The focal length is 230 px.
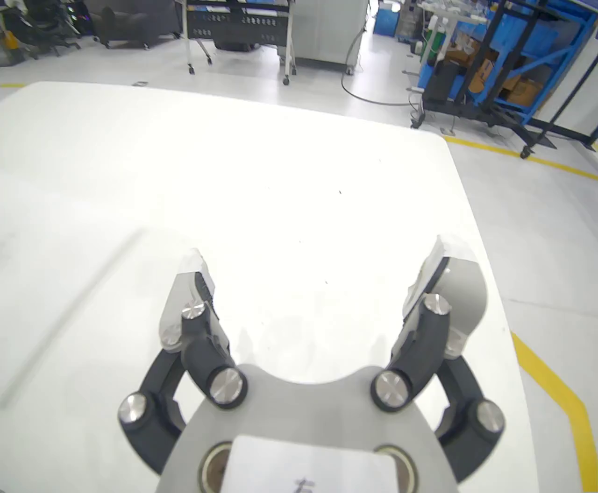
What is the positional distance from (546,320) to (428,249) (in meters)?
1.157

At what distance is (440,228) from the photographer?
0.972 feet

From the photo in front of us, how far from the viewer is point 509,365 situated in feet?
0.656

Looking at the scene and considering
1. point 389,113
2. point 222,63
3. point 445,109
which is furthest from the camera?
point 222,63

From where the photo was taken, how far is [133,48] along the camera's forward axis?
3002 mm

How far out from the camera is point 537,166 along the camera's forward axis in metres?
1.671

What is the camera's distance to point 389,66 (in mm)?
2937

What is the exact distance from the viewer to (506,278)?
103.4 cm

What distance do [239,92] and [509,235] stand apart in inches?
99.09

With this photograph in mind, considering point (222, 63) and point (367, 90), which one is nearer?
point (367, 90)

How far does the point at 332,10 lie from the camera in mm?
2170

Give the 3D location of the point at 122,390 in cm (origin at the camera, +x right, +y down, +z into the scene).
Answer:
(-15.1, 12.3, 16.3)

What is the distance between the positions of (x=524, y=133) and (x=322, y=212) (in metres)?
2.319

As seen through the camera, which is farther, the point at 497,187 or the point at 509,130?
the point at 509,130

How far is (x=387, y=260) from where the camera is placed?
0.851 feet

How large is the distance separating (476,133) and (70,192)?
8.478 ft

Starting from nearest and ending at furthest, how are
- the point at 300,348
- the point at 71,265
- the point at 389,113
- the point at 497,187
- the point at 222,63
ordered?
the point at 300,348 < the point at 71,265 < the point at 497,187 < the point at 389,113 < the point at 222,63

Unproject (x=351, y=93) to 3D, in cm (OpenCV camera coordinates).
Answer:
(45.0, -151.5, 232.3)

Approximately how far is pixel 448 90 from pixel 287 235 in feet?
7.533

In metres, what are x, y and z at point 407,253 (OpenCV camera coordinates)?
(0.117, 0.020, 0.268)

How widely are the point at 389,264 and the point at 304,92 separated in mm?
2551

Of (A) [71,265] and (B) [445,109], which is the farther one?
(B) [445,109]

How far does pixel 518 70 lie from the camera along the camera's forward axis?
1699 millimetres
